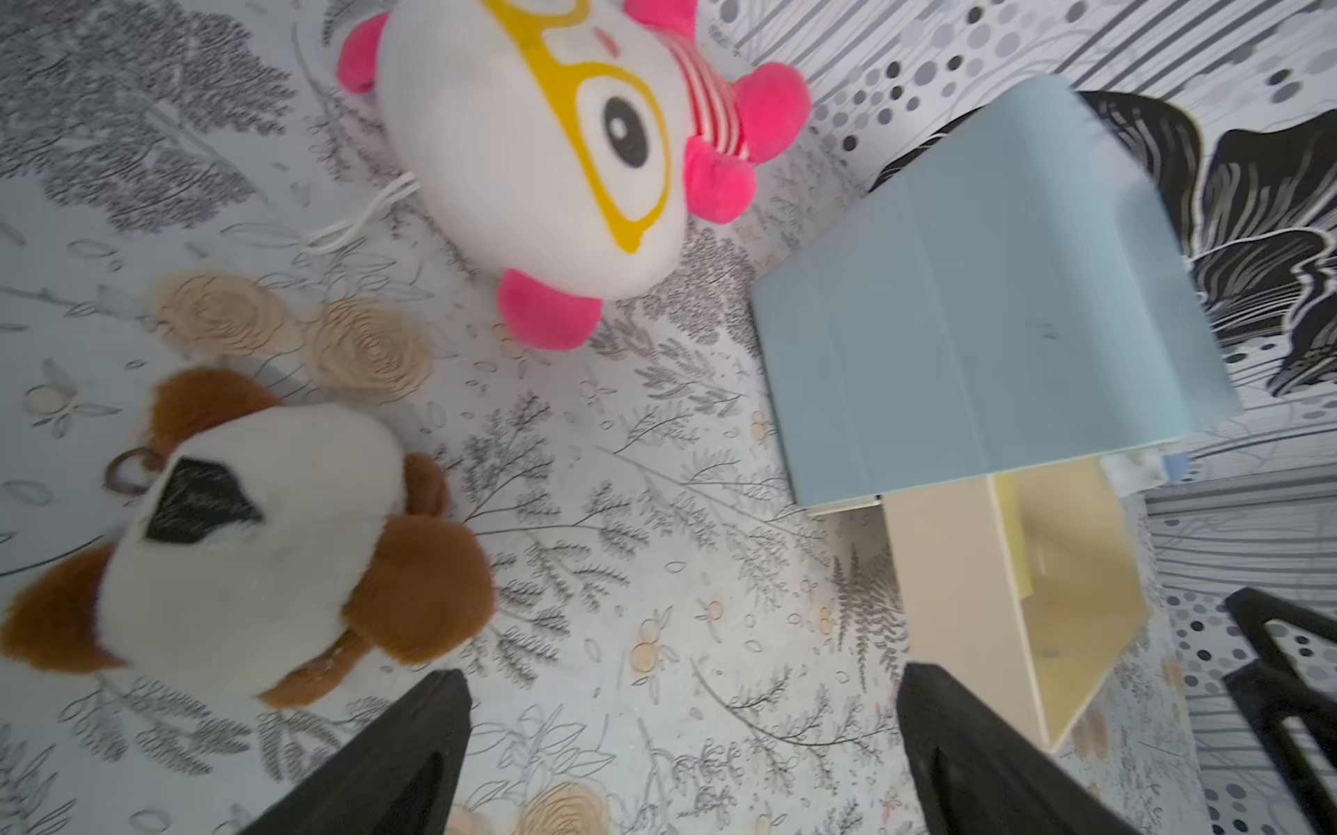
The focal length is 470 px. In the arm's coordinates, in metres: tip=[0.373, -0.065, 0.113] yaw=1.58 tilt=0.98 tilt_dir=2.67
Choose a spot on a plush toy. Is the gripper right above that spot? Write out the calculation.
Plush toy: at (290, 558)
Where the gripper would land: (518, 651)
Error right in the picture ≈ -0.071 m
Error up in the picture ≈ 0.026 m
Picture right, in the arm's axes = (cos(yaw), sin(yaw)) = (cos(1.58), sin(1.58)) = (-0.009, 1.000)
Picture up, in the arm's axes = (-sin(yaw), cos(yaw)) = (-1.000, -0.009)
Move = error right * picture right + error up * picture up = -0.071 * (-0.009, 1.000) + 0.026 * (-1.000, -0.009) = (-0.025, -0.071) m
Target = tip + move = (0.373, -0.065) + (-0.025, -0.071) = (0.348, -0.136) m
Distance to move = sqrt((-0.025)^2 + (-0.071)^2) = 0.075 m
Lined up (within 0.02 m)? 0.075 >= 0.02, so no
